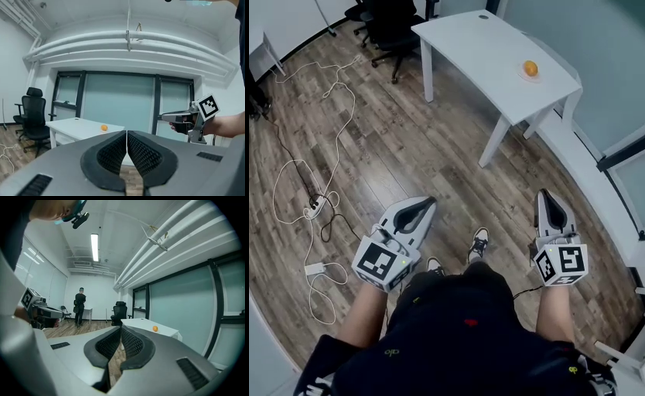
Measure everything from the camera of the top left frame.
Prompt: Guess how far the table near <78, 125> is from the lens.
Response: 1.0 m

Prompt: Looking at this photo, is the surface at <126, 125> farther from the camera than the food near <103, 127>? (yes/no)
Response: Yes

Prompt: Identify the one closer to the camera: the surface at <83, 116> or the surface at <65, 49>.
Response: The surface at <65, 49>

